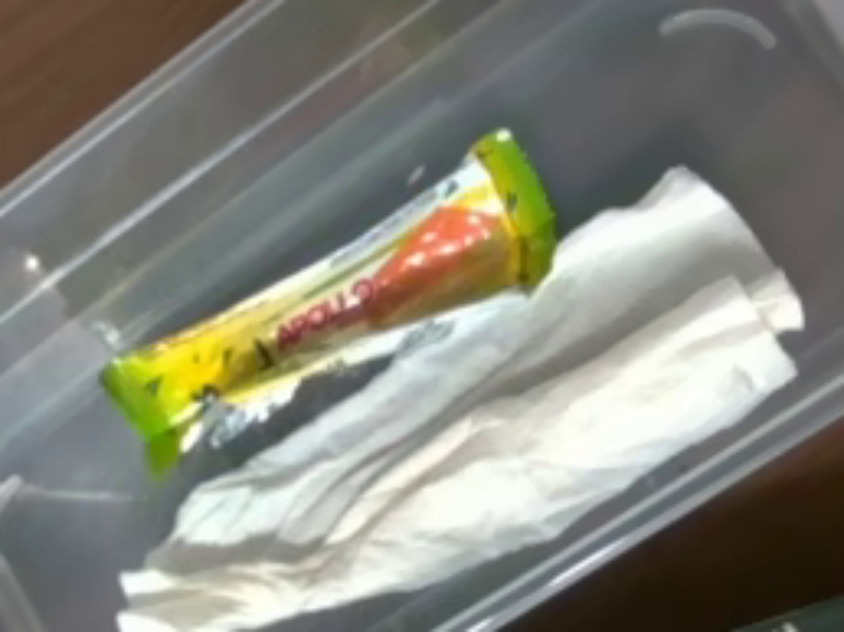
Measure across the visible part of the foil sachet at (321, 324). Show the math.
Real size ≈ 13.2 cm
Edge pixels: (140, 434), (544, 191)
Apparent size = √((544 − 140)² + (434 − 191)²) = 471 px
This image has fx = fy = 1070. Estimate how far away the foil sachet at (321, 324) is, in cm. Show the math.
Distance = focal length × real size / apparent size = 1070 × 13.2 / 471 = 30.0 cm
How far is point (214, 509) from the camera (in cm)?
30.9
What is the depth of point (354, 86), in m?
0.307
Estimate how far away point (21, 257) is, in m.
0.277
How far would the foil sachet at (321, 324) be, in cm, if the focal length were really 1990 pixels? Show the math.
Distance = focal length × real size / apparent size = 1990 × 13.2 / 471 = 55.8 cm
